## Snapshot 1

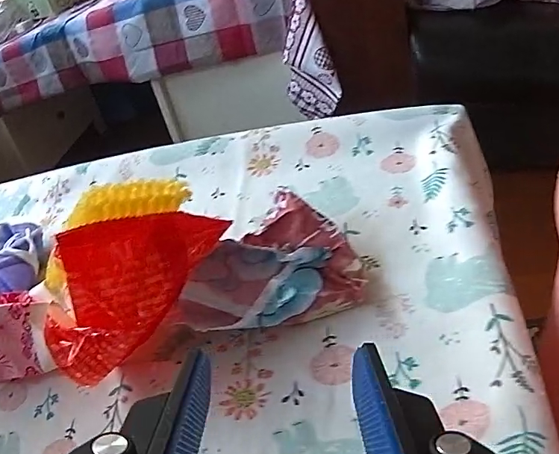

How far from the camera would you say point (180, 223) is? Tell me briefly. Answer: Roughly 0.206 m from the viewpoint.
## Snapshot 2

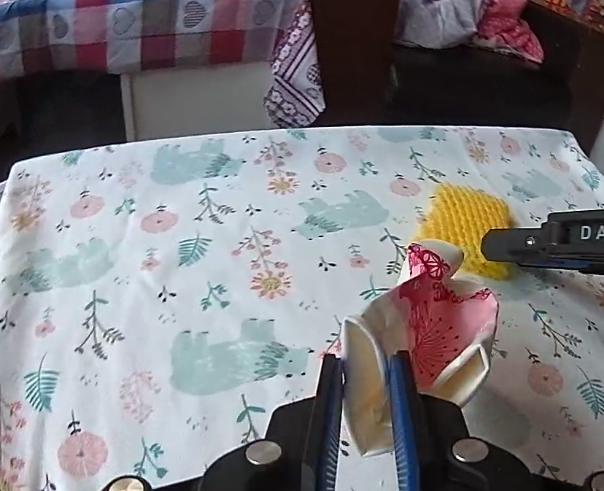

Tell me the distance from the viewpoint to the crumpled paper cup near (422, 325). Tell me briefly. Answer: Maybe 0.143 m.
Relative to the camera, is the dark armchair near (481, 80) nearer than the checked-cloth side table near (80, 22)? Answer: No.
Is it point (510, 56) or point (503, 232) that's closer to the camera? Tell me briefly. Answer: Pretty sure it's point (503, 232).
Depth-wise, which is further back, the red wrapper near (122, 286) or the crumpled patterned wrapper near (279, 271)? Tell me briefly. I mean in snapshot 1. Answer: Looks like the crumpled patterned wrapper.
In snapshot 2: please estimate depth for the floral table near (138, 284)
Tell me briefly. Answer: About 0.235 m from the camera.
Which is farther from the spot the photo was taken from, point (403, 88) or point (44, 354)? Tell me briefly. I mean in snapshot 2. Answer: Point (403, 88) is further away.
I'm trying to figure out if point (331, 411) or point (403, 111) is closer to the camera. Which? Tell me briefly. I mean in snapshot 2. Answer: That would be point (331, 411).
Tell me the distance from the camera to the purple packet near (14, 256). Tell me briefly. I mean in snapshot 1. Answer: I'd estimate 0.270 m.
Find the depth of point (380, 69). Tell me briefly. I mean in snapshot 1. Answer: Roughly 0.869 m.
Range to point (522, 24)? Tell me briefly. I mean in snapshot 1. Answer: It's 0.784 m away.
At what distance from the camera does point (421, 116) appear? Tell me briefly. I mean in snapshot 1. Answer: Approximately 0.309 m.
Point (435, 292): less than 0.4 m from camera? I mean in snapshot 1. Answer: Yes.
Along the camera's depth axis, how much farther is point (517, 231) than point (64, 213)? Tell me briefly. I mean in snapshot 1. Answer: My estimate is 0.537 m.
